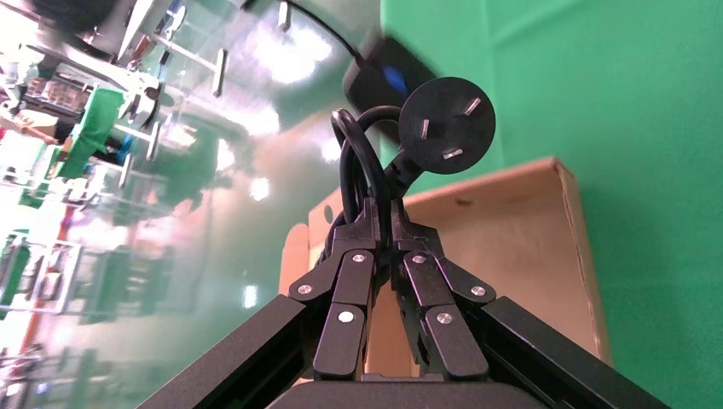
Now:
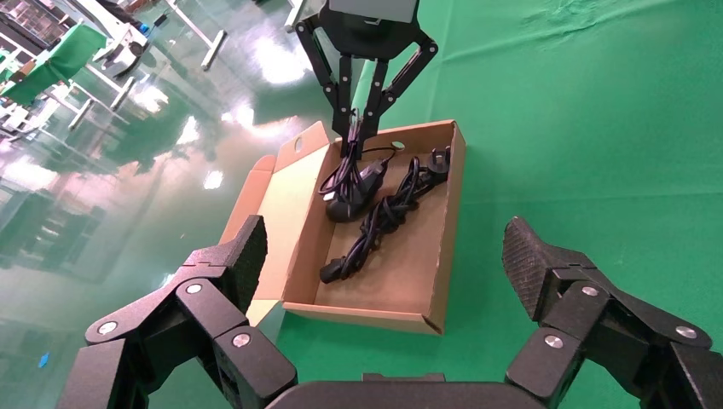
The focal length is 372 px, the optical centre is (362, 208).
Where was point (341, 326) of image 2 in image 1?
out of view
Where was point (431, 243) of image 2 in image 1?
hidden
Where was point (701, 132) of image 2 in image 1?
out of view
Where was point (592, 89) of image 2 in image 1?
out of view
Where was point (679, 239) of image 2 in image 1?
out of view
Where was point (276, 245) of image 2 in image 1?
hidden
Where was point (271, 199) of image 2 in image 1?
hidden
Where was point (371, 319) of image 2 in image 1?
out of view
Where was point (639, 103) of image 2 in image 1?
out of view
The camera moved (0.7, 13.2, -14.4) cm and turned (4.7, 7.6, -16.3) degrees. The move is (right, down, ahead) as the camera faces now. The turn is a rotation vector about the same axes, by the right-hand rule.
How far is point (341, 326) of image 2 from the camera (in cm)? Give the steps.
In image 1: out of view, so can't triangulate
Depth ≈ 43.1 cm
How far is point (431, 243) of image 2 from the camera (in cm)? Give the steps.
In image 1: hidden, so can't triangulate
Depth ≈ 42.7 cm
